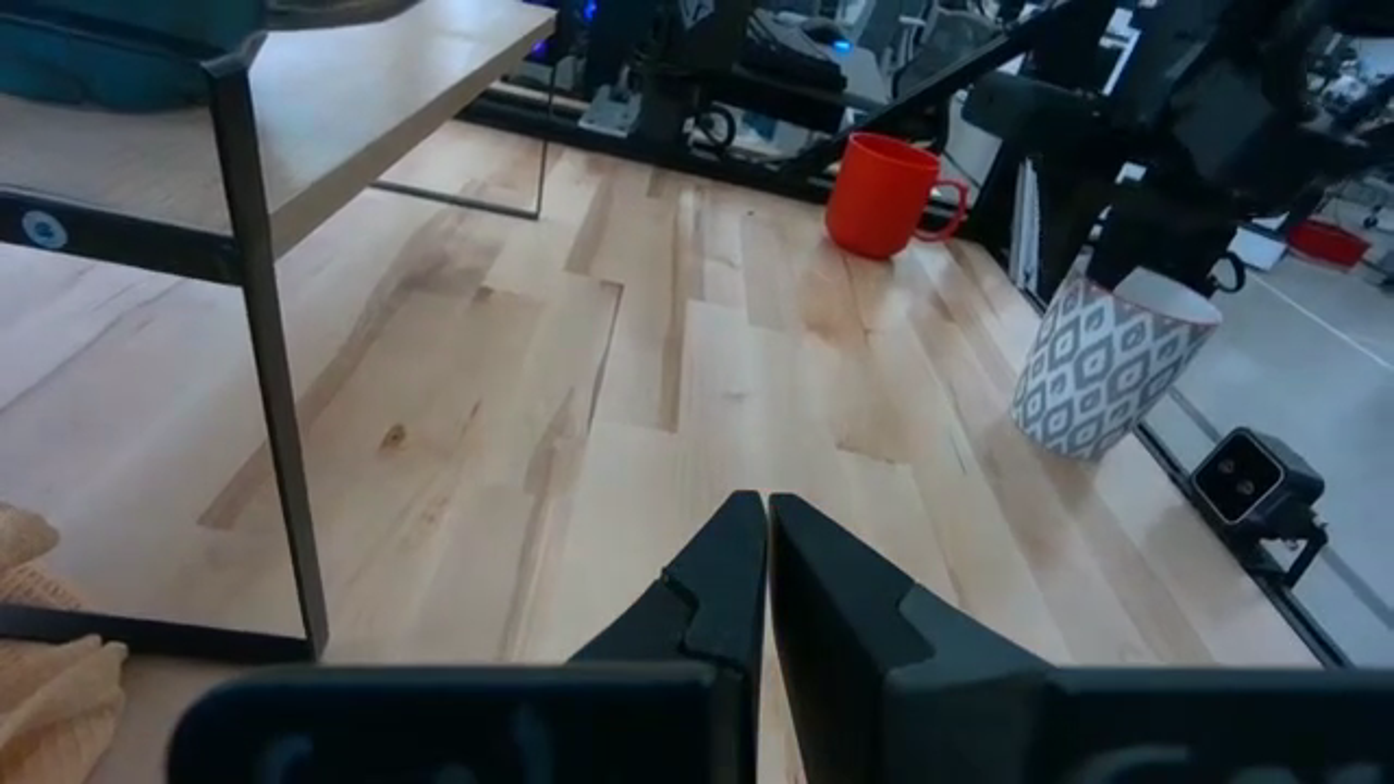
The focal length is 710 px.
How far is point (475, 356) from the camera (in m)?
0.402
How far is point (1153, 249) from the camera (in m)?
0.393
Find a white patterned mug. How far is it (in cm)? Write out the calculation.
Location: (1120, 338)
Edges: (1035, 439), (1161, 278)
Span in the image = sqrt((1161 - 1035)^2 + (439 - 278)^2) = 204 px
True span: about 12.7 cm
Depth = focal length * true span / span in the image = 710 * 12.7 / 204 = 44.2 cm
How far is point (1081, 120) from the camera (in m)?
0.341
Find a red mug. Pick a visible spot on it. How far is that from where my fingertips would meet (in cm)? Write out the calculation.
Where the fingertips would meet: pixel (768, 523), depth: about 11.0 cm
Red mug: pixel (887, 175), depth: about 66.8 cm
Forward = object depth - fingertip depth = 66.8 - 11.0 = 55.8 cm
Right of the fingertips: about 16.5 cm
Down from the fingertips: about -23.3 cm
Total distance = sqrt(forward^2 + right^2 + down^2) = sqrt(55.8^2 + 16.5^2 + (-23.3)^2) = 62.7 cm
